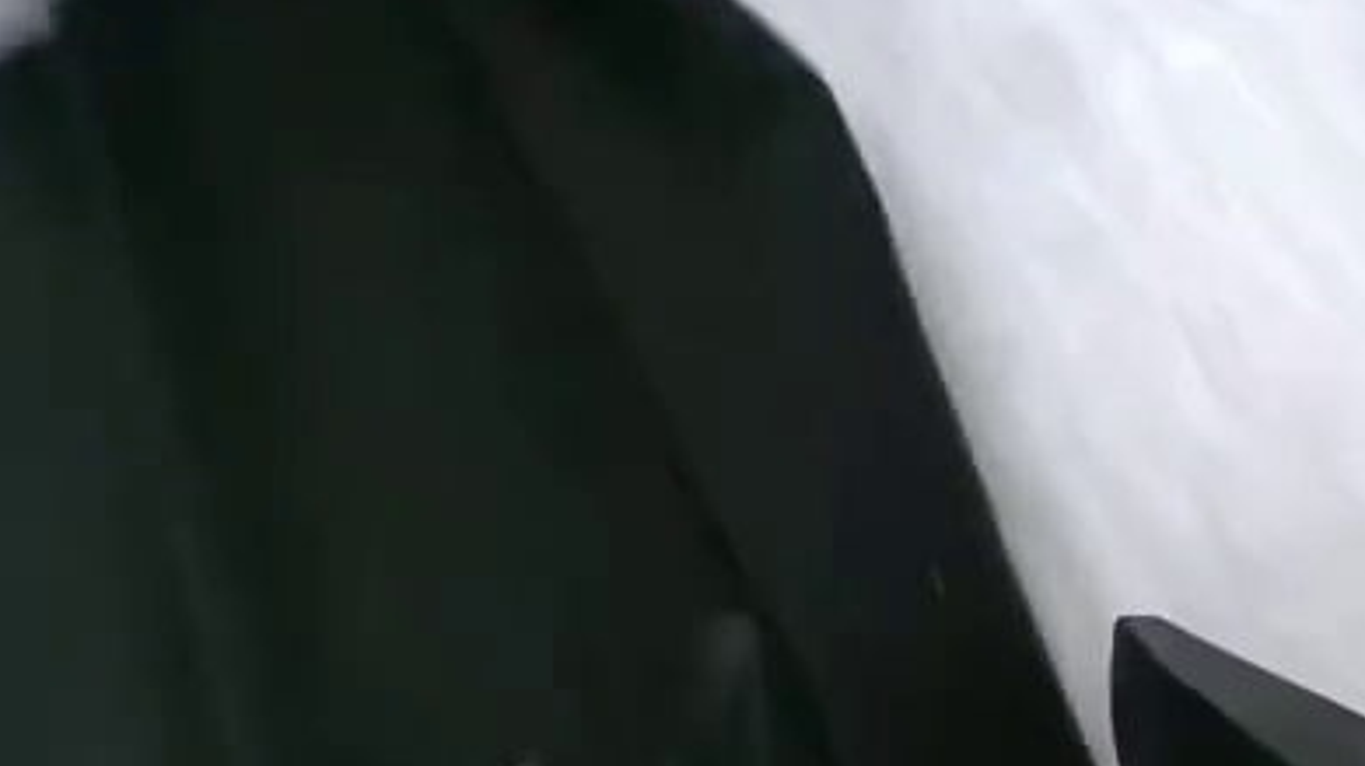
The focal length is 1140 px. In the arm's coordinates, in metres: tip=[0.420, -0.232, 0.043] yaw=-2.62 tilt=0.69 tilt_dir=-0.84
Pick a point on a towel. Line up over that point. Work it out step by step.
Towel: at (239, 480)
Where the gripper would land: (975, 735)
Gap right in the picture ≈ -0.123 m
Gap up in the picture ≈ 0.045 m
Picture right, in the arm's axes = (cos(yaw), sin(yaw)) = (cos(-2.62), sin(-2.62)) = (-0.867, -0.498)
Picture up, in the arm's axes = (-sin(yaw), cos(yaw)) = (0.498, -0.867)
Move = gap right × picture right + gap up × picture up = -0.123 × (-0.867, -0.498) + 0.045 × (0.498, -0.867) = (0.129, 0.022) m
Target = tip + move = (0.420, -0.232) + (0.129, 0.022) = (0.549, -0.210) m
Distance to move = √(0.129² + 0.022²) = 0.131 m
Lined up to begin with (within 0.02 m)? 0.131 ≥ 0.02, so no
